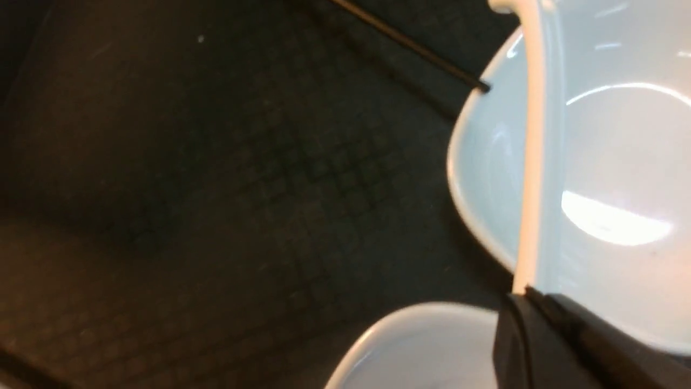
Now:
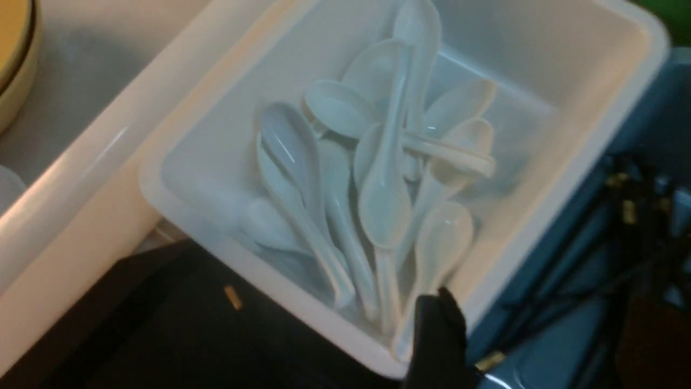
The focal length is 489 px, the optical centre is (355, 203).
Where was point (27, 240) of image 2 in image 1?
out of view
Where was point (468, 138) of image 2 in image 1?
out of view
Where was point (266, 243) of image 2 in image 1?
out of view
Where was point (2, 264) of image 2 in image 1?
out of view
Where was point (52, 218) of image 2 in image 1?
out of view
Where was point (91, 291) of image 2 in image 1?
out of view
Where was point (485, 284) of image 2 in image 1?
out of view
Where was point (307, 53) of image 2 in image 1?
out of view
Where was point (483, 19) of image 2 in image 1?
out of view
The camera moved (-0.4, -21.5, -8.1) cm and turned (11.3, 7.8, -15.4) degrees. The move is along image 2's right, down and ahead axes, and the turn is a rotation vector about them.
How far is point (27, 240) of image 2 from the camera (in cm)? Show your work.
Match in image 1: out of view, so can't triangulate
Estimated depth ~ 28.7 cm
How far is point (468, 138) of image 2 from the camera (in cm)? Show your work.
Match in image 1: out of view, so can't triangulate
Estimated depth ~ 38.0 cm
